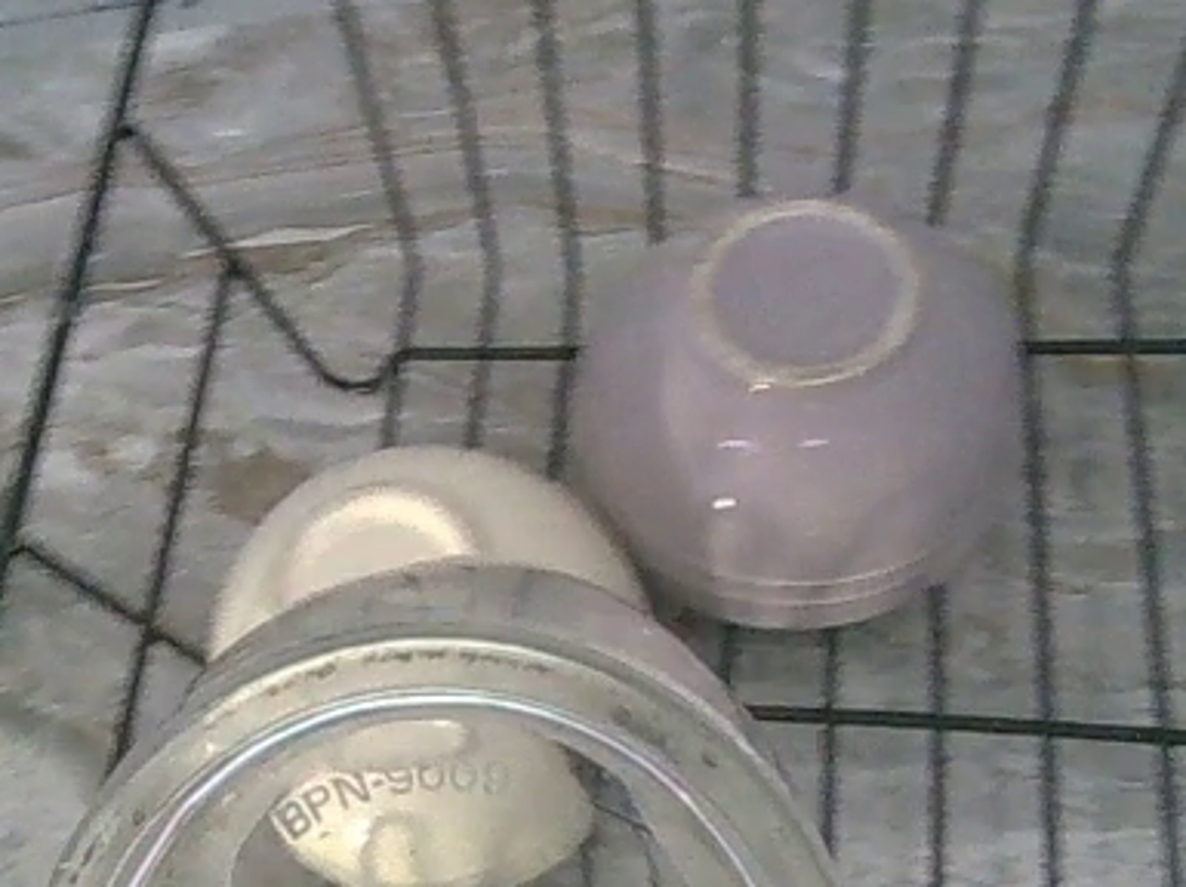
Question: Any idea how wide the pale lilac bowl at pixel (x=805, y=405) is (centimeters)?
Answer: The pale lilac bowl at pixel (x=805, y=405): about 10.5 centimeters.

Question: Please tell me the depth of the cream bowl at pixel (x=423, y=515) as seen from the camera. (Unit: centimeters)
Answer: It's roughly 27.0 centimeters from the lens.

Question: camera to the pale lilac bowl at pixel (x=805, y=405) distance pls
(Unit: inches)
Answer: It's 10.4 inches away.

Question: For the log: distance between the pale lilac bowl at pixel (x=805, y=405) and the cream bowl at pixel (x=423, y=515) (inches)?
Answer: Straight line: 3.4 inches.

